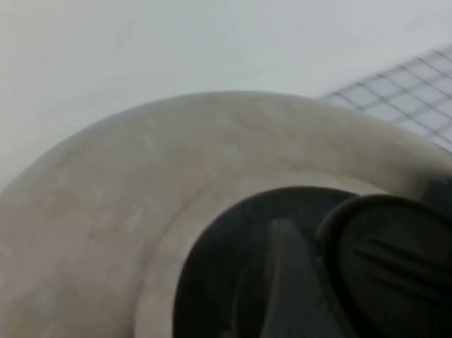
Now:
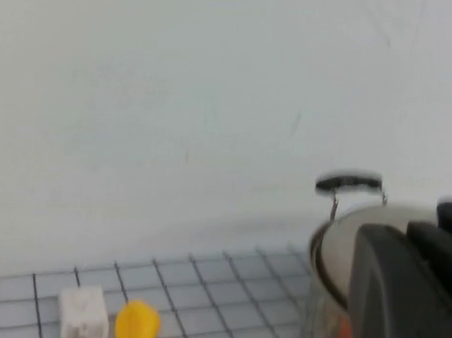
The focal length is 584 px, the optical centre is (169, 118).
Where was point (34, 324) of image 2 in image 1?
out of view
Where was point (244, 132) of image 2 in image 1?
[45, 79]
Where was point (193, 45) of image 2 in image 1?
out of view
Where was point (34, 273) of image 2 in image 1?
out of view
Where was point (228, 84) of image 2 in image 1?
[2, 13]
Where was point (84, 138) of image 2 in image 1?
out of view
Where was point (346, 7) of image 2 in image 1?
out of view
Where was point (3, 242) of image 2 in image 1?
out of view
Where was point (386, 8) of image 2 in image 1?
out of view
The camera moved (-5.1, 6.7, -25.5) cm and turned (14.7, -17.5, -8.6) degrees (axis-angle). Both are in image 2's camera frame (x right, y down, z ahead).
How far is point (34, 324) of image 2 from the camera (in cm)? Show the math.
Match in image 1: out of view, so can't triangulate
Estimated depth ≈ 60.5 cm
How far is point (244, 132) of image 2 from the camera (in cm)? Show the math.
Match in image 1: (45, 79)
Lens distortion: small
Corrected for the turn = (45, 79) rotated by (-14.7, 17.5, 8.6) degrees = (221, 226)
Shift in y = 226 - 132 = 94 px
Pixels from centre = 226 - 118 = 108 px
Depth = (focal length × move down - pixels from centre × move ahead) / shift = (584 × 6.7 - 108 × (-25.5)) / 94 = (3912.8 - (-2754)) / 94 = 6666.8 / 94 = 70.9 cm
